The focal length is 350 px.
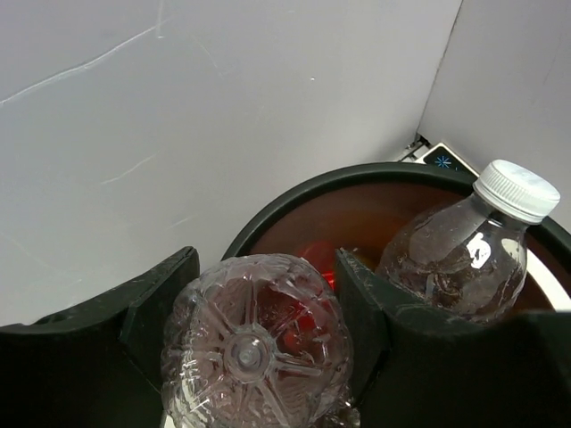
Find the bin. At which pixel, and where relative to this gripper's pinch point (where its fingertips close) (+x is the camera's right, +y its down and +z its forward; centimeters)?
(357, 174), offset (5.0, -4.1, 5.1)

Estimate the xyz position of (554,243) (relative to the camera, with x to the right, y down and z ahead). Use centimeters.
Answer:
(13.4, 1.3, 16.8)

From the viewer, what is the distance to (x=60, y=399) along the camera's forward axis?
0.062 metres

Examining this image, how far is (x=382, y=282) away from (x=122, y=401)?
0.075 m

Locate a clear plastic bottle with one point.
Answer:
[254, 357]

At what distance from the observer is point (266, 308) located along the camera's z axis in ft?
0.364

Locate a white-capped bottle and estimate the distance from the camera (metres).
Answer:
(464, 259), 0.156 metres

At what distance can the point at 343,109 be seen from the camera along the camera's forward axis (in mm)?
340

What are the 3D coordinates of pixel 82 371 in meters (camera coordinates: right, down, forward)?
(-0.036, 0.029, 0.064)

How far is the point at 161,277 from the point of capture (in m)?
0.107

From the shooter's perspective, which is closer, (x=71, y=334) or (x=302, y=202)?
(x=71, y=334)

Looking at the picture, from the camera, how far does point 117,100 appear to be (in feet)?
0.644

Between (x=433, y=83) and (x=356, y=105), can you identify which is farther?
(x=433, y=83)

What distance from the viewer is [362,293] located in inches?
3.84

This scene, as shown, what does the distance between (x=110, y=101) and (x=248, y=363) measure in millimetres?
165

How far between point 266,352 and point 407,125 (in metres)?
0.419

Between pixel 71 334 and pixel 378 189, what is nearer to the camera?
pixel 71 334

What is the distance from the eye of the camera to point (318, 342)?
106mm

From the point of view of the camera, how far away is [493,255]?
0.153 meters

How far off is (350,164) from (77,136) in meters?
0.324
